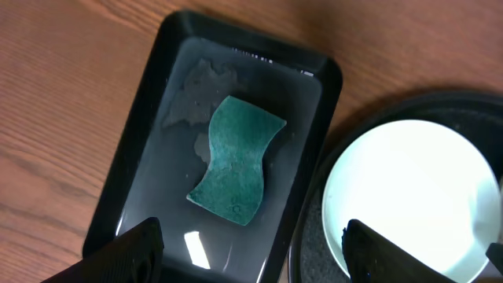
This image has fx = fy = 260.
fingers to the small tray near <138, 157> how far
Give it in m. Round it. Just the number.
0.22
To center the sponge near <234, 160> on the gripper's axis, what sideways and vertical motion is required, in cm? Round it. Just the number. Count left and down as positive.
[2, 6]
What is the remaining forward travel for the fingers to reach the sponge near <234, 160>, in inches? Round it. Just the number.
6
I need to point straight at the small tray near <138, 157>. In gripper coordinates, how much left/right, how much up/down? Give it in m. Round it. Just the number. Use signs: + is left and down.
[0.12, 0.07]
